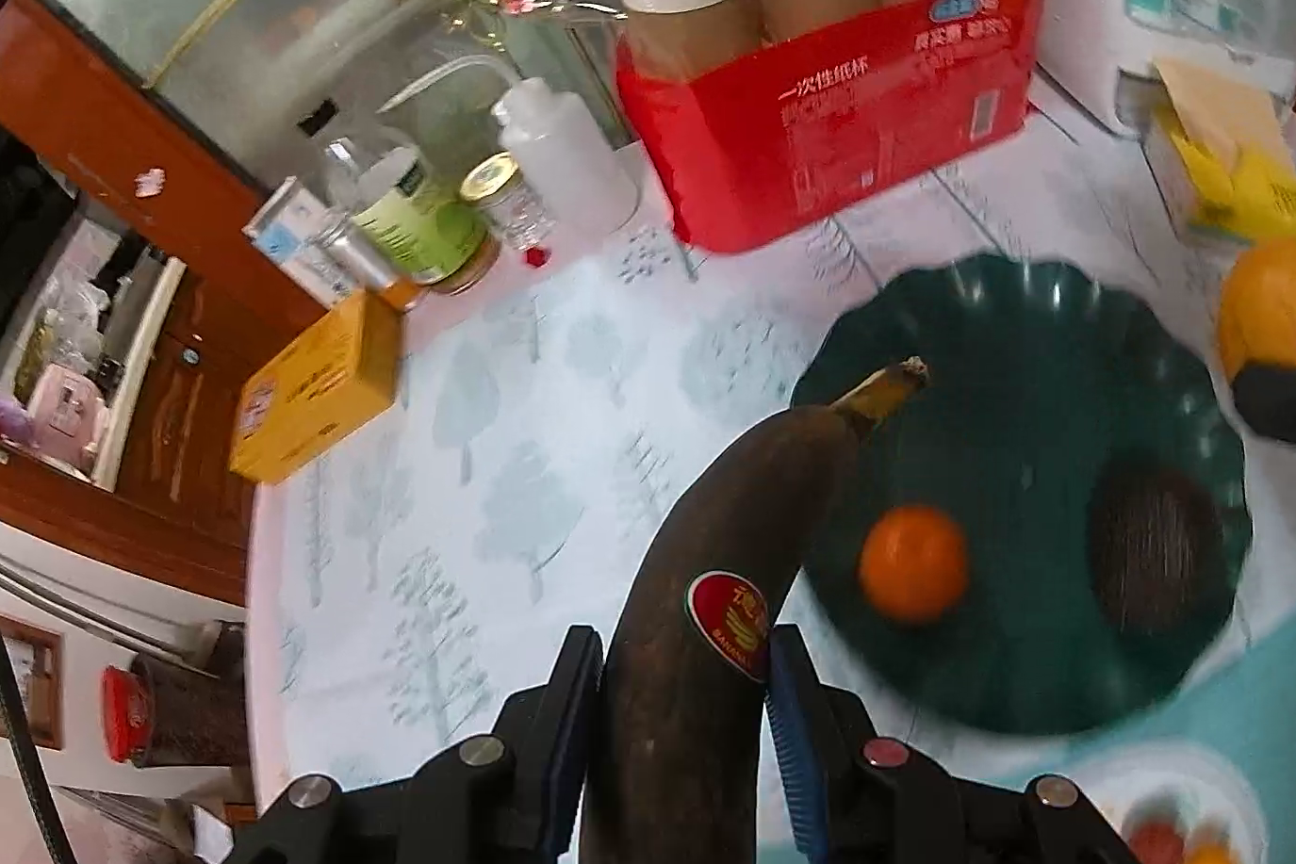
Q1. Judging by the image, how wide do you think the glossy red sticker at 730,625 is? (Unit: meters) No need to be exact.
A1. 0.02 m

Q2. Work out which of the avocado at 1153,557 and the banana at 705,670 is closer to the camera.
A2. The banana

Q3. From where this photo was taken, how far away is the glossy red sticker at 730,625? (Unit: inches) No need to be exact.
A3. 4 in

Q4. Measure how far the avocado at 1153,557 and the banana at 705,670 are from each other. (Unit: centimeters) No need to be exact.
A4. 19 cm

